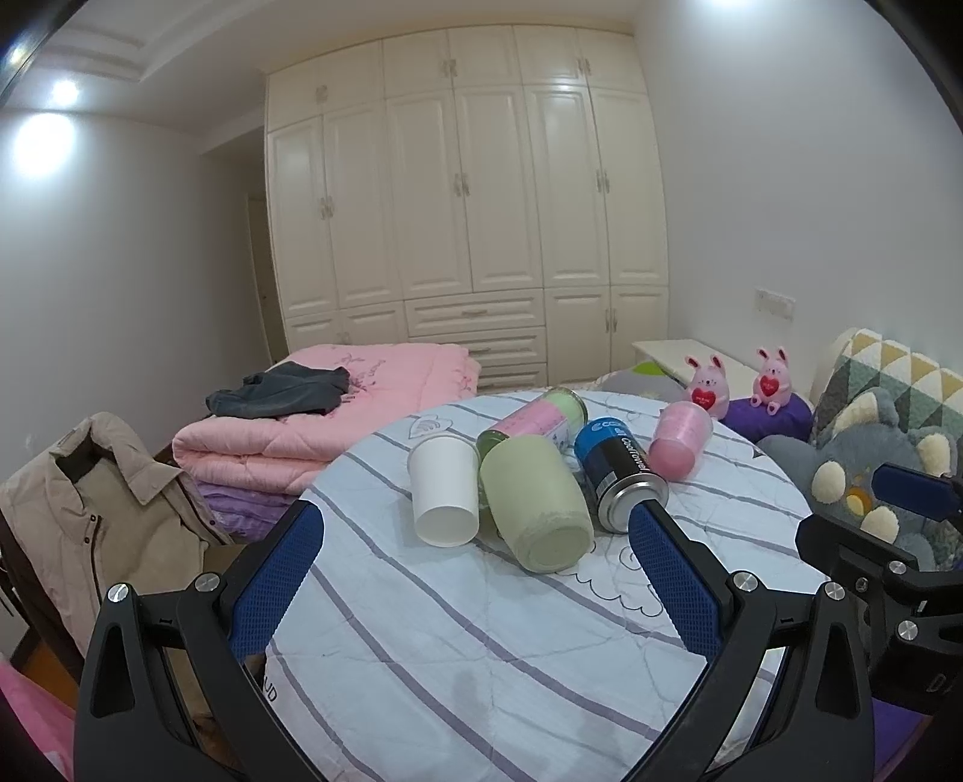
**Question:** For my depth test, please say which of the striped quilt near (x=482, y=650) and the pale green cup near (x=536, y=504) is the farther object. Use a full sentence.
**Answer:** Between the striped quilt near (x=482, y=650) and the pale green cup near (x=536, y=504), the more distant from the lens is the pale green cup.

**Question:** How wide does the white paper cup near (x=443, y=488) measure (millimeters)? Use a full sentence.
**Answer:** To fit around the white paper cup near (x=443, y=488), the fingers should spread 61 mm.

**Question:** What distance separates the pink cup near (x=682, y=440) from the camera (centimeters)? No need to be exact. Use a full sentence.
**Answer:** Seen from the camera, the pink cup near (x=682, y=440) lies at a depth of 33 cm.

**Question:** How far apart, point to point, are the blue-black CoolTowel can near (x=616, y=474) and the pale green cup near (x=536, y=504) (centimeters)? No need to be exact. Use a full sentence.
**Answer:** The estimated distance from the pale green cup near (x=536, y=504) to the blue-black CoolTowel can near (x=616, y=474) is 8 cm.

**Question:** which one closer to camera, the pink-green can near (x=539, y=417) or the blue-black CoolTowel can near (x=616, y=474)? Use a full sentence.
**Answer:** Between the pink-green can near (x=539, y=417) and the blue-black CoolTowel can near (x=616, y=474), the one more in the foreground is the blue-black CoolTowel can.

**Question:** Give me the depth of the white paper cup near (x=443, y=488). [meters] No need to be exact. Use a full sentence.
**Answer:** Looking through the camera, the white paper cup near (x=443, y=488) is about 0.30 m away.

